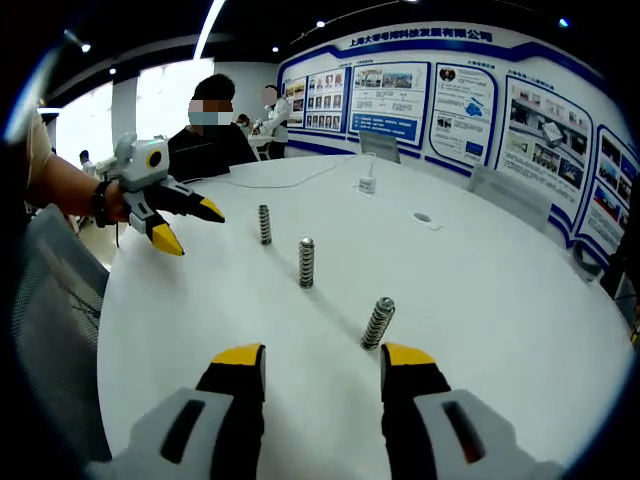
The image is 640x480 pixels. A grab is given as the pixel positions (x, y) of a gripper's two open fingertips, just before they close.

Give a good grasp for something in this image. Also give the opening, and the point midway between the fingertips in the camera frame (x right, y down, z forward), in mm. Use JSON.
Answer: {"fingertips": [[355, 319], [397, 336]], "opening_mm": 37, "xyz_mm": [43, 65, 158]}

